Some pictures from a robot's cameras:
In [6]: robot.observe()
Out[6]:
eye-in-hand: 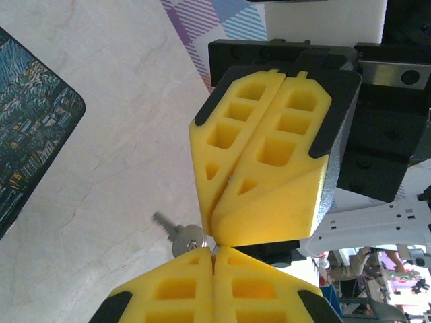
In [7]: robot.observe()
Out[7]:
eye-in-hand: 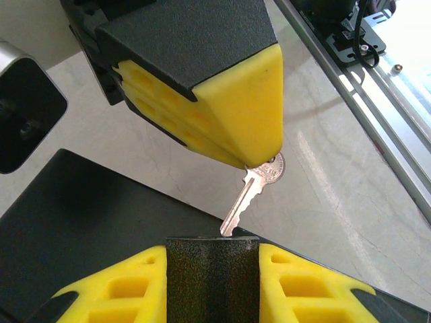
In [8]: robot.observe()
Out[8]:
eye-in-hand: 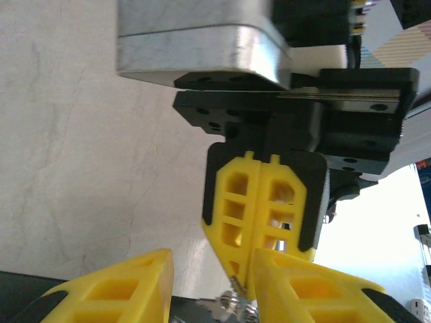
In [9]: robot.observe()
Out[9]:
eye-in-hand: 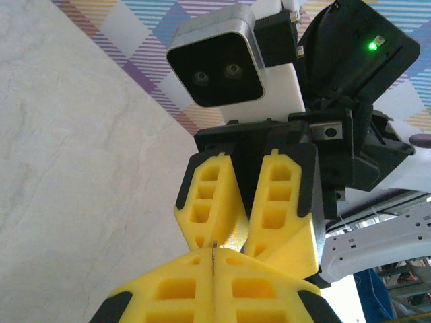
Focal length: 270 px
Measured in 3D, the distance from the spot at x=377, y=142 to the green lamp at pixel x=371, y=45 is 9 centimetres.
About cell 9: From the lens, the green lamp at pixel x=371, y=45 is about 17 centimetres away.
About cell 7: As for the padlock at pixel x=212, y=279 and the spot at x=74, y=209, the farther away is the spot at x=74, y=209.
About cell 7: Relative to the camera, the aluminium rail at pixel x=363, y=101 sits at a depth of 34 centimetres.
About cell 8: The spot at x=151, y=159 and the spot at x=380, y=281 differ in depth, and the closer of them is the spot at x=151, y=159.
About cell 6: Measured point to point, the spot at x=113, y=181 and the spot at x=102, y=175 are 2 centimetres apart.
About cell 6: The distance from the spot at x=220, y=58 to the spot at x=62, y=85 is 17 centimetres.
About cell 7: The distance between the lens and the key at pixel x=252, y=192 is 10 centimetres.
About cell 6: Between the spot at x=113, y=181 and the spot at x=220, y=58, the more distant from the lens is the spot at x=113, y=181.
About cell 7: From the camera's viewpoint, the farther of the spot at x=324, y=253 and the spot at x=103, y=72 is the spot at x=324, y=253.
